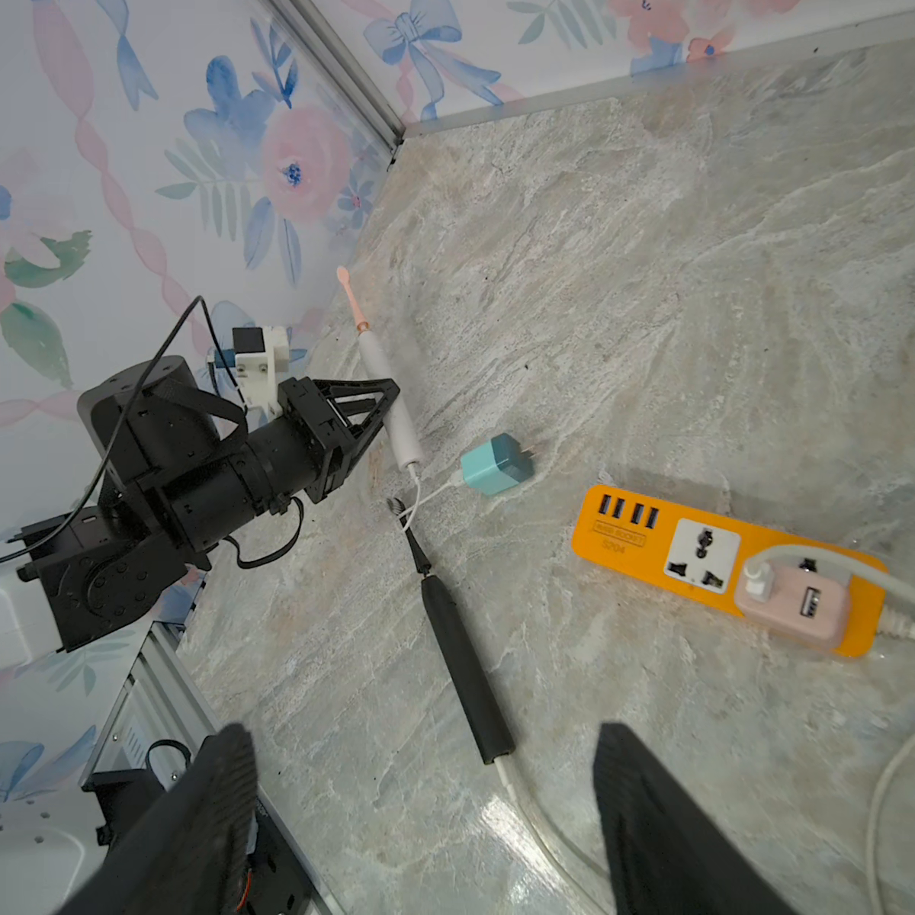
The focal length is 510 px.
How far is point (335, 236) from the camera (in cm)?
74.0
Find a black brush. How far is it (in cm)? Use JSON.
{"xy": [460, 656], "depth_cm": 38.4}
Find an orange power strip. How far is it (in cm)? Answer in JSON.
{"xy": [638, 535], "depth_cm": 32.3}
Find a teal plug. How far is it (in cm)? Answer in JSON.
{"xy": [496, 465], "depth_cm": 39.4}
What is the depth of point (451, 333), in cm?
52.6
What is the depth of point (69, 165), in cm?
51.5
